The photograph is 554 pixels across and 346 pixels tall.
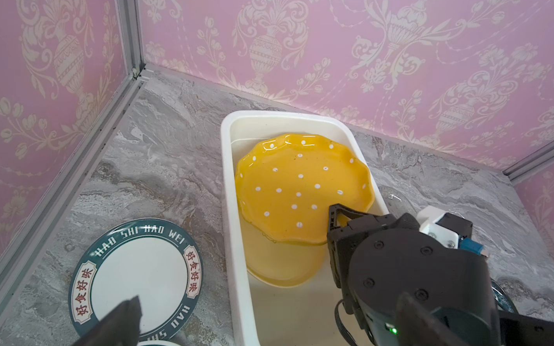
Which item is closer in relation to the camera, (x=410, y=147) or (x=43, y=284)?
(x=43, y=284)

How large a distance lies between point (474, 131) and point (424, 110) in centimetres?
17.8

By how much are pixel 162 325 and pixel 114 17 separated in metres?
0.582

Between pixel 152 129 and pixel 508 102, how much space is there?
896 millimetres

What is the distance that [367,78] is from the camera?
68.2 cm

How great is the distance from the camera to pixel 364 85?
2.283 ft

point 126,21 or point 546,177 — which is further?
point 546,177

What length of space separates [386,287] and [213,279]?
0.355 m

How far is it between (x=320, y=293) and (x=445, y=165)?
0.577 metres

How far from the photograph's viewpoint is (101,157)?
49.6cm

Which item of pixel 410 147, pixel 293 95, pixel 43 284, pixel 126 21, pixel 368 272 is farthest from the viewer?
pixel 410 147

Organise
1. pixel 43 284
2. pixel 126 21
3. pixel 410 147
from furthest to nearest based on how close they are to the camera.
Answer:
pixel 410 147, pixel 126 21, pixel 43 284

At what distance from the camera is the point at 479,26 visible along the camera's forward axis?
0.569 m

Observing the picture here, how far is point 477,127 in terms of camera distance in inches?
30.63

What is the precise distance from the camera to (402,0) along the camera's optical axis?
54.2 centimetres

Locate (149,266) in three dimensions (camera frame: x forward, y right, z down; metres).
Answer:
(0.418, -0.204, 0.139)

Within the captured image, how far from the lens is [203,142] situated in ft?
1.915

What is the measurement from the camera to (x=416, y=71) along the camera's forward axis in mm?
658

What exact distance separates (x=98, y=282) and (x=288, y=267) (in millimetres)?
293

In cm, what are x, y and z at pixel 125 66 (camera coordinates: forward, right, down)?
(65.4, -39.1, -25.9)

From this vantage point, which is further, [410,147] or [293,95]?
[410,147]

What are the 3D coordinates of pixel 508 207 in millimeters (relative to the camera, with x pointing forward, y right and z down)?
(786, 665, 92)

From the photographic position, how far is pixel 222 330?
408mm
